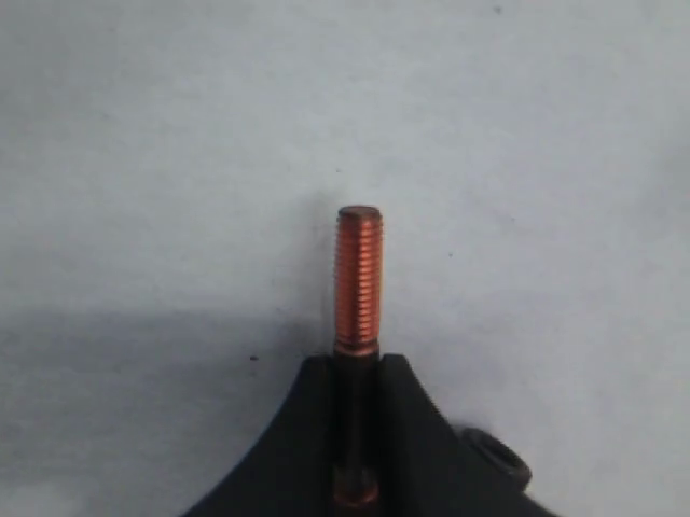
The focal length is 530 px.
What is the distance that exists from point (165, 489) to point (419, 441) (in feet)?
0.243

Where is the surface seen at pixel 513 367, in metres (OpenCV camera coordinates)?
(0.041, 0.034, 0.137)

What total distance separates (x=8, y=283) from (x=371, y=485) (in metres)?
0.085

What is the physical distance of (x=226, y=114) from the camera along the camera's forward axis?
11.2 cm

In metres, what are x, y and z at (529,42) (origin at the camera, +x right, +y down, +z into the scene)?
(0.040, -0.044, 0.121)

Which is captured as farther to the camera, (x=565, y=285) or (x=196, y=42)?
(x=565, y=285)

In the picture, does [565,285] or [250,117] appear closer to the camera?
[250,117]

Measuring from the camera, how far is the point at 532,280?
13.3 centimetres

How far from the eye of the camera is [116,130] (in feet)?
0.355

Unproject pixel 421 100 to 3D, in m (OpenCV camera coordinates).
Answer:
(0.015, -0.030, 0.119)

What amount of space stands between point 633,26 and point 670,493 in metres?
0.131

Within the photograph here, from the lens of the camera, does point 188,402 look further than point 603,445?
No

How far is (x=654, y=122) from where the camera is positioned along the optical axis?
0.131m

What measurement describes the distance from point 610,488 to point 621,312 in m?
0.053

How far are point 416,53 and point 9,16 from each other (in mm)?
80

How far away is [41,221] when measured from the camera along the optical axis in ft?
0.357

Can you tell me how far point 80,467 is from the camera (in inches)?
4.74

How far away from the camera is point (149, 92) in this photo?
4.25 inches

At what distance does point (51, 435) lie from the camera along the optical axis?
118 millimetres

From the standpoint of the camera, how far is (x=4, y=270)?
10.9cm

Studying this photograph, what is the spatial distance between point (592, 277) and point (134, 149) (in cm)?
11.3
